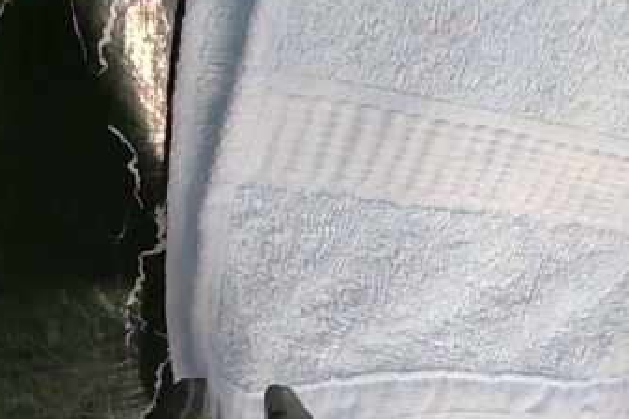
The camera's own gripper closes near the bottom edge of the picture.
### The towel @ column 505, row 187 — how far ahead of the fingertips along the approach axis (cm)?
~5.6cm

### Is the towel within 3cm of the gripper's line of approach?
no

